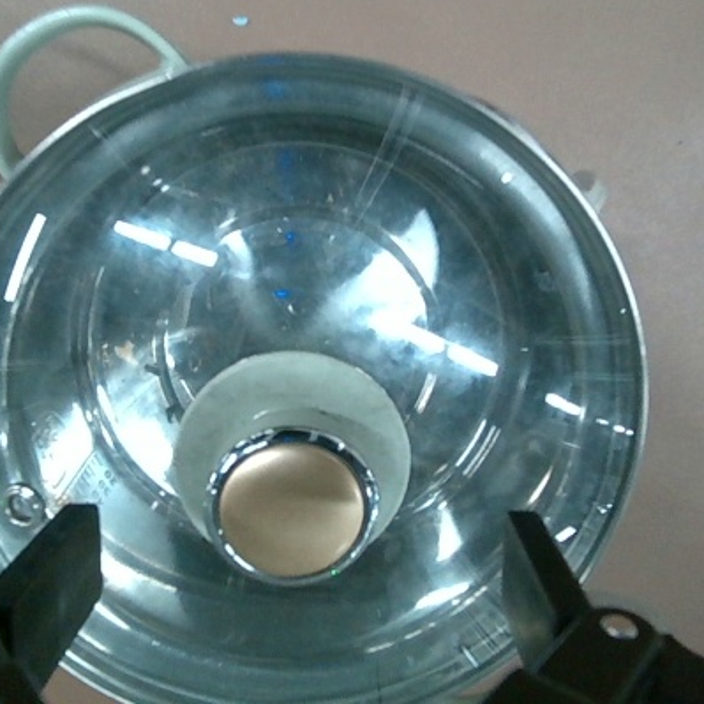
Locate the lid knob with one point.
column 292, row 505
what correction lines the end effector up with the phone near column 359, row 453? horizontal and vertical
I don't see the phone anywhere in the frame.
